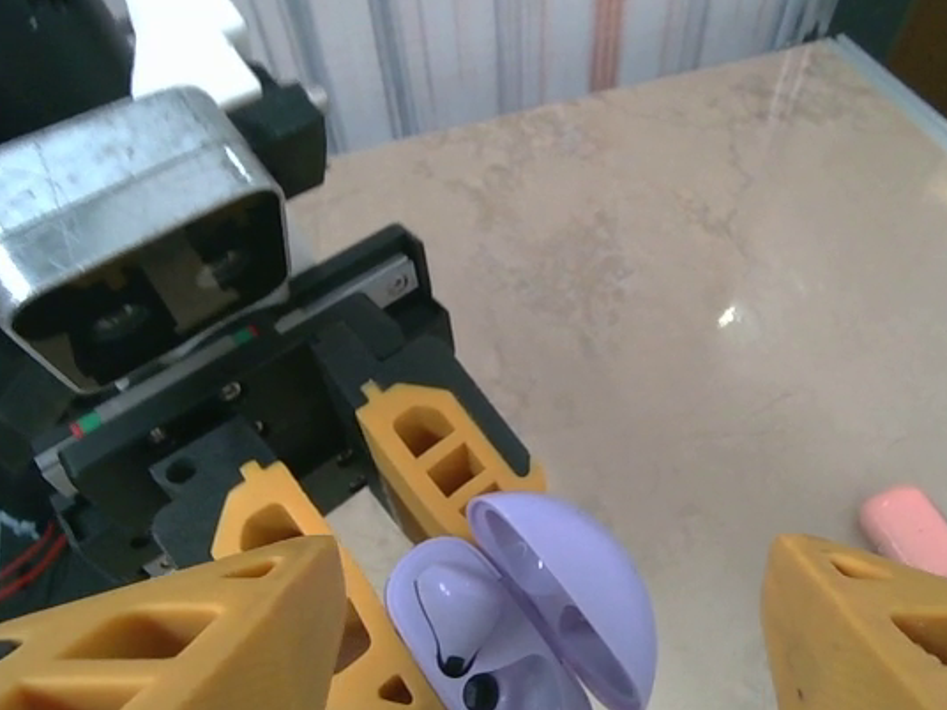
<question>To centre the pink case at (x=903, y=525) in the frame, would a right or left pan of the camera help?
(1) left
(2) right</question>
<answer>2</answer>
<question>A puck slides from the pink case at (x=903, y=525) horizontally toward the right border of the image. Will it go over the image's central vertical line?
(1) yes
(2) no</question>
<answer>2</answer>
